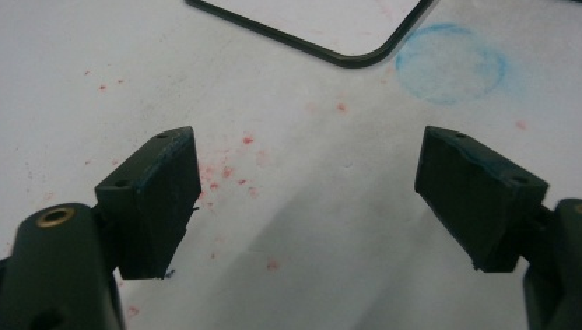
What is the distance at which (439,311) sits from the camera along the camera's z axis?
9.5cm

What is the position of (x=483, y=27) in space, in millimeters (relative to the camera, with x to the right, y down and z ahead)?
(98, -70, 153)

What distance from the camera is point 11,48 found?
8.29 inches

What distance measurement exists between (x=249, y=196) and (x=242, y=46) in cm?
9.4

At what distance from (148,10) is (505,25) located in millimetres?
217

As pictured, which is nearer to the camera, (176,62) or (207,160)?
(207,160)

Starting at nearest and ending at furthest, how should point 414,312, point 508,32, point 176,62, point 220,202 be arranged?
point 414,312 < point 220,202 < point 508,32 < point 176,62

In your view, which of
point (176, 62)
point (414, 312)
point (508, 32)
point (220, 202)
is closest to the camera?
point (414, 312)

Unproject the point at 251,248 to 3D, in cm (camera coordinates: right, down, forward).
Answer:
(-1.5, 3.1, 11.4)

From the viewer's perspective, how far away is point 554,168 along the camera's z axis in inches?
4.40

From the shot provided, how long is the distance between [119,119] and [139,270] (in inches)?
4.58

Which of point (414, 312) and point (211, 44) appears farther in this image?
point (211, 44)

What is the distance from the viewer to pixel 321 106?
0.143 meters

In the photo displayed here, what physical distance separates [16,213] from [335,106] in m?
0.155

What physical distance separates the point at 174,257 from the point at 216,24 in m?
0.142

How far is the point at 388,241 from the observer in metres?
0.108

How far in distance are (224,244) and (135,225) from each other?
2.17 inches

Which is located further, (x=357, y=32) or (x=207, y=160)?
(x=357, y=32)

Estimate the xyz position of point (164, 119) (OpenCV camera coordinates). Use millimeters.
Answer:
(-64, -23, 154)

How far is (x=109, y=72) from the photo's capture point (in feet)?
0.594

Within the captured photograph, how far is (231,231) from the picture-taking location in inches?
4.68

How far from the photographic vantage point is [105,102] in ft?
0.550

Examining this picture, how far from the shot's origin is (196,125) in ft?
0.489
